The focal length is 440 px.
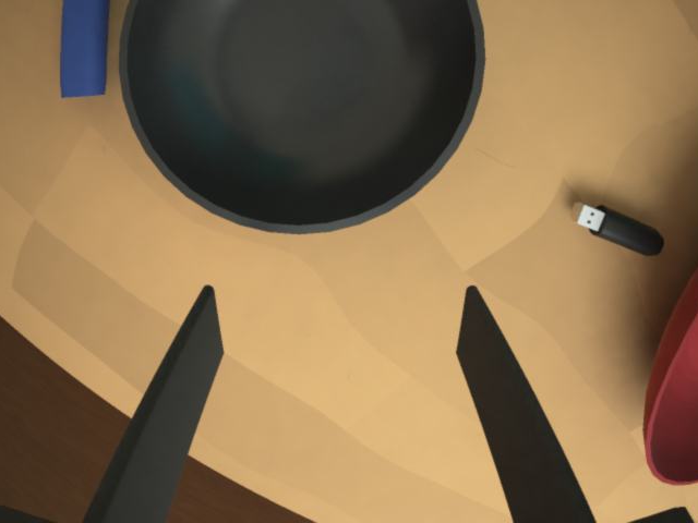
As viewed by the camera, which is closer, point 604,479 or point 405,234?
point 405,234

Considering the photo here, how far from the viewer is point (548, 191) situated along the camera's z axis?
16.3 centimetres

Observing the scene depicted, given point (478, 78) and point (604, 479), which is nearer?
point (478, 78)

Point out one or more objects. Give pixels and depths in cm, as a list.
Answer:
- bowl (301,102): 14.4 cm
- plug (618,229): 15.7 cm

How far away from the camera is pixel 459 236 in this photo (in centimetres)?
17.0

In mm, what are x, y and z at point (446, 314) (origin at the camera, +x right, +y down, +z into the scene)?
(42, 23, 184)

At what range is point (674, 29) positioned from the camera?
5.25 inches

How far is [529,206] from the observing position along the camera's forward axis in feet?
0.542

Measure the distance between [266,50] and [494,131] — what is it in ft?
0.288

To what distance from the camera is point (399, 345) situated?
0.190 meters

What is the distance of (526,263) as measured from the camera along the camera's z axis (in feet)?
0.575

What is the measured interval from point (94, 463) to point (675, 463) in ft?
1.782

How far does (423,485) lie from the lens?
231mm

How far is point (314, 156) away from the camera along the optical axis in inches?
5.87

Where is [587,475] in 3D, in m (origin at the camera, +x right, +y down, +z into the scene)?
(0.160, 0.143, 0.239)

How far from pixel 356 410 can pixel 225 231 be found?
0.348 feet

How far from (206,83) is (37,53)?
8.2cm
